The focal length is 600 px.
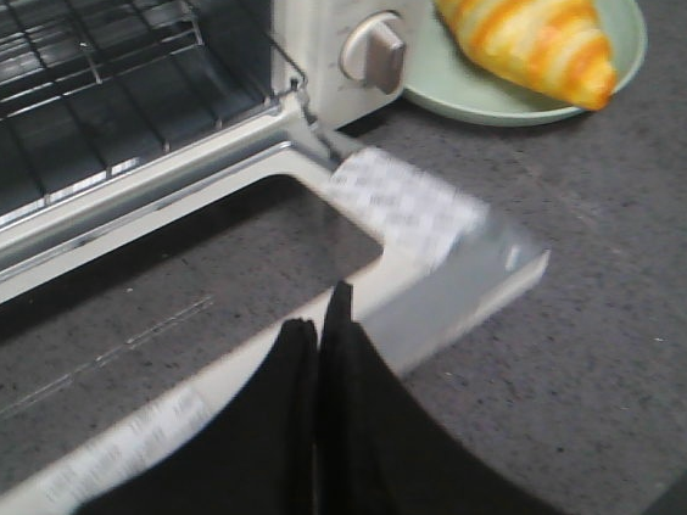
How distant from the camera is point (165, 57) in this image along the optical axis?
0.347 m

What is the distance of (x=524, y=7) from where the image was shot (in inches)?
13.47

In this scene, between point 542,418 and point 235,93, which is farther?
point 235,93

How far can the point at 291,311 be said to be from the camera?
297 mm

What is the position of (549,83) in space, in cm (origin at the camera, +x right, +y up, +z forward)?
(11.8, 10.0, 34.3)

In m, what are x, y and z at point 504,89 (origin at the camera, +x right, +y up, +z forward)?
(0.104, 0.108, 0.384)

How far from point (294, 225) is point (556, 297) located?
0.142 meters

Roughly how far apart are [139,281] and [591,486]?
0.746 ft

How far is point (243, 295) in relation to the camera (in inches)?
11.74

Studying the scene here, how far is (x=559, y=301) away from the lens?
312mm

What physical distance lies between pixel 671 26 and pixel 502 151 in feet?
0.633

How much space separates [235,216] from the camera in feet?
1.060

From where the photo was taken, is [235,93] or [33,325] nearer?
[33,325]

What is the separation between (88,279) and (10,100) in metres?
0.112

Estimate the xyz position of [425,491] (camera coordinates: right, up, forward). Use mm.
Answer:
(9, -25, 65)

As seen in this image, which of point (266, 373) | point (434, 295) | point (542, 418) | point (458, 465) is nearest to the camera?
point (458, 465)

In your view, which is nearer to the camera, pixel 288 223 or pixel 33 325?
pixel 33 325

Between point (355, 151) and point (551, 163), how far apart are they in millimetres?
137

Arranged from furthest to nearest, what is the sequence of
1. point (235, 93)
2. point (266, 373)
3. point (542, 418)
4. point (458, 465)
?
point (235, 93), point (542, 418), point (266, 373), point (458, 465)

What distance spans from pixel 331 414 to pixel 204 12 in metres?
0.297

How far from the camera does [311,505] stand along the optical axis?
8.3 cm

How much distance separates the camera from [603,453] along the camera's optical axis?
0.274 meters

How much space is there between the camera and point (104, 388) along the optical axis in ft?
0.885
